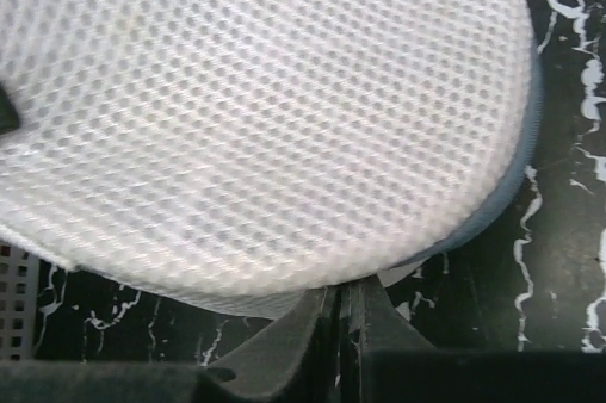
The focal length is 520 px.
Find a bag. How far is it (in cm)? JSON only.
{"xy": [234, 106], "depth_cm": 13.4}
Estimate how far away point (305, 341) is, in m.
0.089
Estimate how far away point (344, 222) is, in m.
0.127
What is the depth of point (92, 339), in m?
0.309
